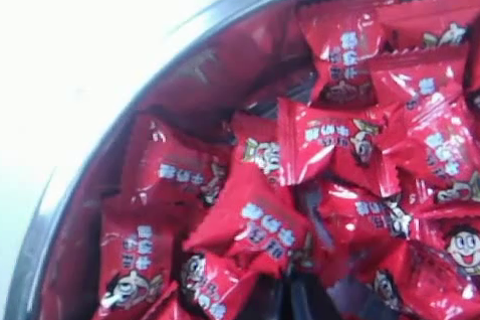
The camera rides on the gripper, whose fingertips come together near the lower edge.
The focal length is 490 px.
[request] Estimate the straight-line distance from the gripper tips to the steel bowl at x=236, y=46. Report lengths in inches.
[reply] Around 3.1 in to the steel bowl.
